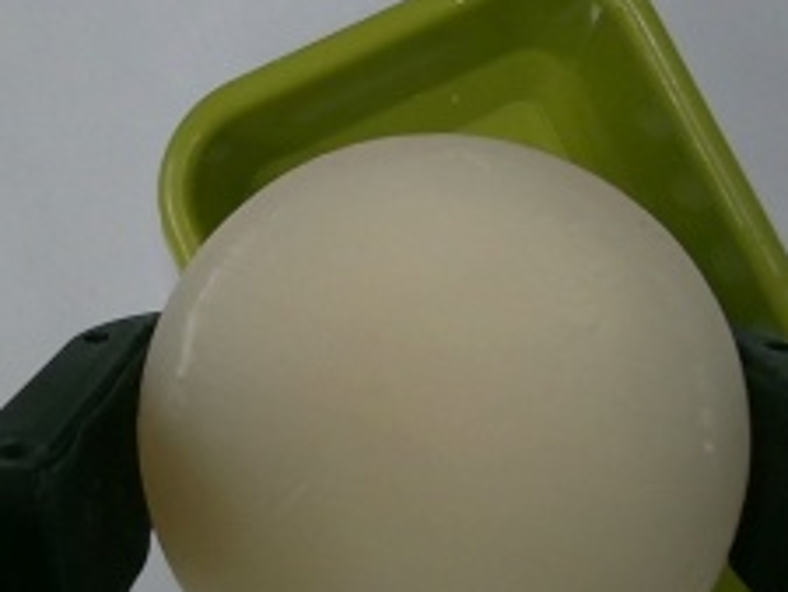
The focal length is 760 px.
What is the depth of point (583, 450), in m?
0.073
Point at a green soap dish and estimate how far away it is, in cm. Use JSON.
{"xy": [523, 54], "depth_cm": 14.6}
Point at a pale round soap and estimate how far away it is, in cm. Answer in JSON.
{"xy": [446, 401], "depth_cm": 7.3}
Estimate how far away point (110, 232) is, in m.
0.172
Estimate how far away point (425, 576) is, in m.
0.073
